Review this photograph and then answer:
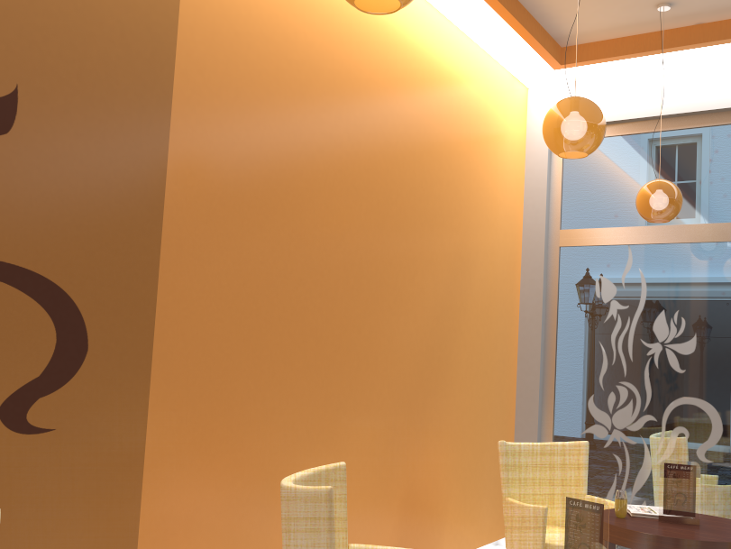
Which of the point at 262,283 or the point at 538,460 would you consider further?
the point at 538,460

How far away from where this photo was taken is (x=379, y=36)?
4862 mm

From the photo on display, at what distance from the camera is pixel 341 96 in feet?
14.8

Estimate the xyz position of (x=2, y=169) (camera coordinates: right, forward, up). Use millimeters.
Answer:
(-1250, 2758, 359)

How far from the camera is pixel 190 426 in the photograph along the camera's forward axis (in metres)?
3.49

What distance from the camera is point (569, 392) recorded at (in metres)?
6.50

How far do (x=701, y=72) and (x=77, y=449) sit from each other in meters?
5.32

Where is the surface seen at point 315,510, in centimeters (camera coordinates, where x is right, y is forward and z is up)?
(-17, 278, -83)

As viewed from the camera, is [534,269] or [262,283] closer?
[262,283]

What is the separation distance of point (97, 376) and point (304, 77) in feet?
6.44

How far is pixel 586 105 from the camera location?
376 centimetres

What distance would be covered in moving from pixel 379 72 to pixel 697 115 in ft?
9.26

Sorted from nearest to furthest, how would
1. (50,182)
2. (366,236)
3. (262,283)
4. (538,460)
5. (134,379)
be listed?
1. (50,182)
2. (134,379)
3. (262,283)
4. (366,236)
5. (538,460)

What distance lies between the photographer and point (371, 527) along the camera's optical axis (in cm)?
473

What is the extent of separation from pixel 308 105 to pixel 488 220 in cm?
238

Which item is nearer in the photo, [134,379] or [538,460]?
[134,379]

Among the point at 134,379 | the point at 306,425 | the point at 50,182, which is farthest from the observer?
the point at 306,425

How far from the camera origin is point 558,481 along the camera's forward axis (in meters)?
5.22

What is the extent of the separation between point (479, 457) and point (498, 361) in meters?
0.79

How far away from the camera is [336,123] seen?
4.47 metres

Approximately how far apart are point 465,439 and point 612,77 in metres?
3.16

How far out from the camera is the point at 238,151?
12.4 ft

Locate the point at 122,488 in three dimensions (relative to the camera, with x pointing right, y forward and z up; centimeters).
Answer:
(-97, 317, -85)
